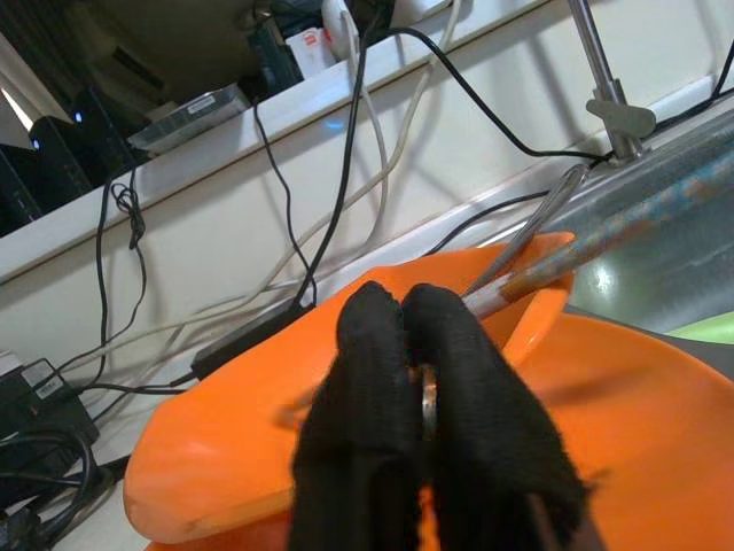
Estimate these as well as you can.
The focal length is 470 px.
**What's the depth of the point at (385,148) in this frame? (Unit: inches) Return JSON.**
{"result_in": 22}

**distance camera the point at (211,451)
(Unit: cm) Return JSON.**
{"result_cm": 21}

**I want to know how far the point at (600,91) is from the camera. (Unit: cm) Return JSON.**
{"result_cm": 50}

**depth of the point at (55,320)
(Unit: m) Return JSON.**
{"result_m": 0.54}

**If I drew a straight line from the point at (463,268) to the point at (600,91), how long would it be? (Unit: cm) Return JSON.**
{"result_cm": 38}

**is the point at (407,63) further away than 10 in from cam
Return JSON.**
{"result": true}

